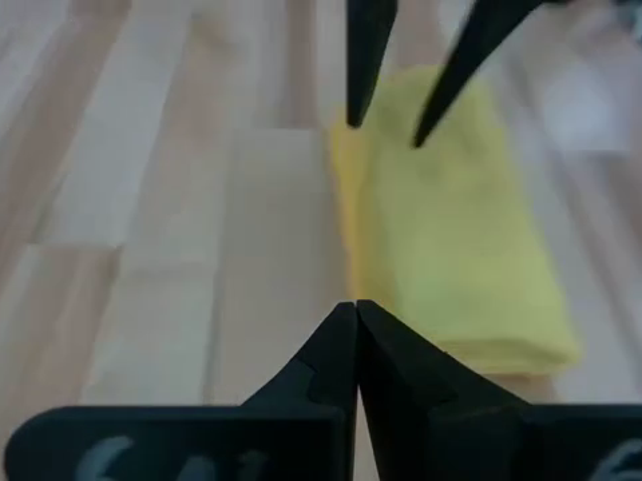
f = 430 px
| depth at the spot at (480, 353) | 5.9 inches |
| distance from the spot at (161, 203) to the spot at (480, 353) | 6.1 inches |
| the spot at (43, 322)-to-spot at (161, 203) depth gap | 1.5 inches |
